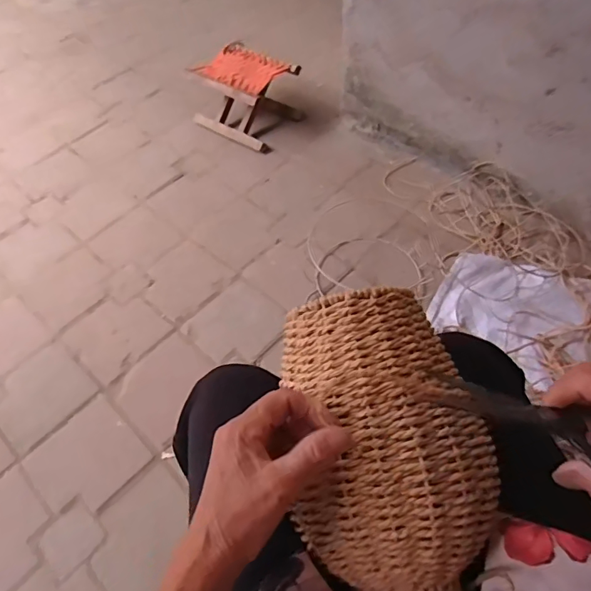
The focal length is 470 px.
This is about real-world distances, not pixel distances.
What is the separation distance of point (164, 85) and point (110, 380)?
1159 millimetres

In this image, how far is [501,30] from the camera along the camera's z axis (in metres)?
1.029

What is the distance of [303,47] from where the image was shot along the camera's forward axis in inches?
74.30

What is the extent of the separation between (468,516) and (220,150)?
1465 millimetres

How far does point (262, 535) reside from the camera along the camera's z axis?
0.906 feet

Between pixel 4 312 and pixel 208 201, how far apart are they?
0.599m

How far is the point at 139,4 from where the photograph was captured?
214.7cm

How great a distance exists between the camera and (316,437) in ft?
0.997

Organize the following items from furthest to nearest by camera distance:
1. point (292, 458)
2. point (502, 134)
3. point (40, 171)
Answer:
1. point (40, 171)
2. point (502, 134)
3. point (292, 458)

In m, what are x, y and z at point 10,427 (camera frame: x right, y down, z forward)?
(-0.596, 0.277, 0.986)

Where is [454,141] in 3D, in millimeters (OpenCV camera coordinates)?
(433, -418, 1280)

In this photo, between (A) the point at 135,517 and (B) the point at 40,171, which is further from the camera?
(B) the point at 40,171

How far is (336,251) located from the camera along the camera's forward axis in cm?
122.4

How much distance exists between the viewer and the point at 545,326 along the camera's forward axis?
107.9 centimetres

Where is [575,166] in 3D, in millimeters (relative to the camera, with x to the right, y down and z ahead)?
(674, -310, 1132)

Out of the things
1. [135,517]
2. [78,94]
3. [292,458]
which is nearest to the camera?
[292,458]

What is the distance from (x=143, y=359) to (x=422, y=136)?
966 mm

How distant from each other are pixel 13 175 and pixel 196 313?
2.850 feet

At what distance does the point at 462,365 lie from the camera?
493mm

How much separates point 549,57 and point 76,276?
122.2 centimetres

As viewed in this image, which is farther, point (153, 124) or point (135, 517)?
point (153, 124)

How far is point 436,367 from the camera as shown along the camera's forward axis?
1.224 ft
